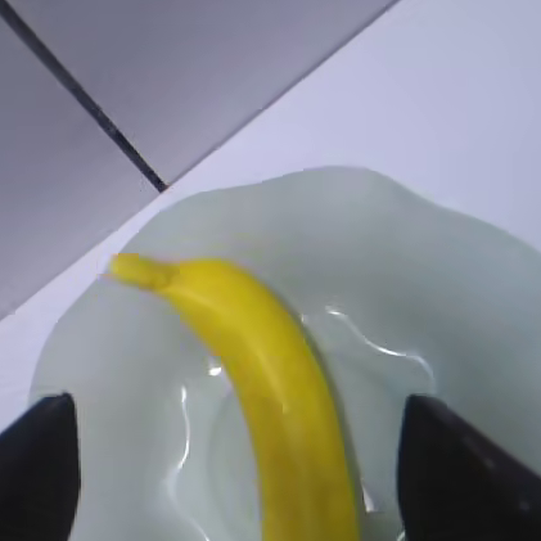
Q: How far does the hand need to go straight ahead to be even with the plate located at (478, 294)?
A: The plate located at (478, 294): 0.108 metres.
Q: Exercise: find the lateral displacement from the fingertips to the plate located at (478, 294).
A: Approximately 0.089 metres to the right.
